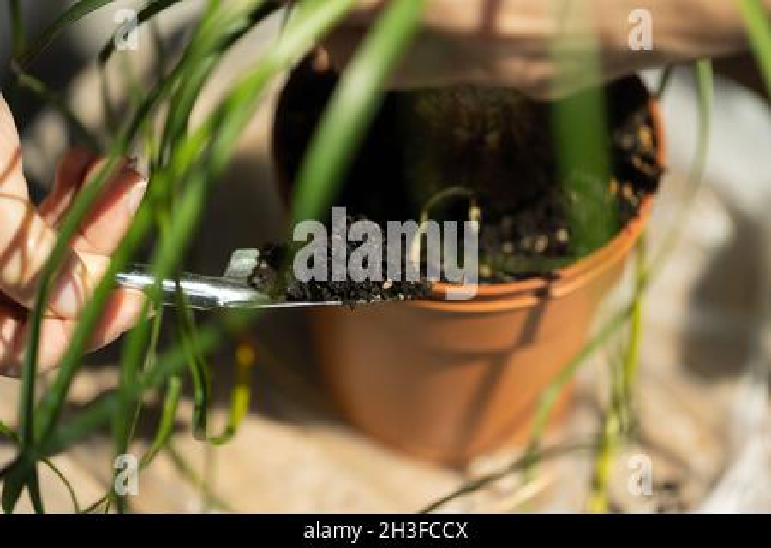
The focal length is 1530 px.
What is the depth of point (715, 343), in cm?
66.0
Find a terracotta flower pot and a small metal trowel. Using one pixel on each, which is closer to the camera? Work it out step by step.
Terracotta flower pot: at (465, 353), depth ≈ 55.3 cm
Small metal trowel: at (215, 286), depth ≈ 46.2 cm
Comparison: 46.2 < 55.3
Closer: small metal trowel
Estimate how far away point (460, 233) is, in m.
0.52
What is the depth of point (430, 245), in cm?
51.4
